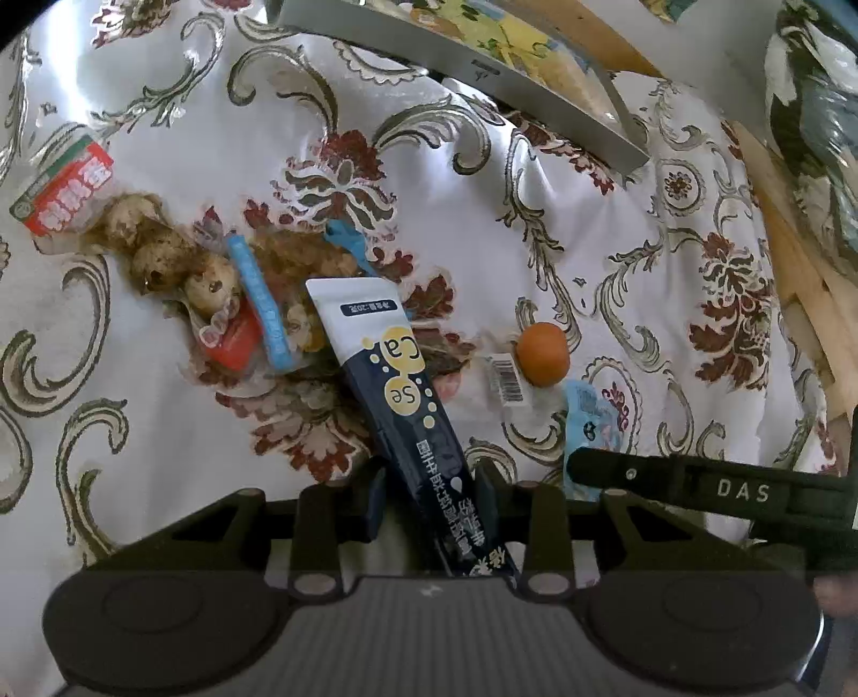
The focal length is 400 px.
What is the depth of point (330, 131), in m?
0.191
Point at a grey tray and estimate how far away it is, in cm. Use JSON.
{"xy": [483, 75], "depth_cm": 24.6}
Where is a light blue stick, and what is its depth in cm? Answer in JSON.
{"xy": [260, 303], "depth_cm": 14.9}
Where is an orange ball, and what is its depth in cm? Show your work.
Position in the image: (543, 354)
Edges: (532, 324), (553, 385)
Span in pixels = sqrt((553 - 532)^2 + (385 - 324)^2) = 65 px
Real span: about 3.7 cm
Depth = focal length * real span / span in pixels = 400 * 3.7 / 65 = 22.8 cm
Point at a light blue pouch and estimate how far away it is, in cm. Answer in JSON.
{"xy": [590, 424], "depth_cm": 21.0}
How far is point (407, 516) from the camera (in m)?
0.149
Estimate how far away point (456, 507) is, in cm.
14.4
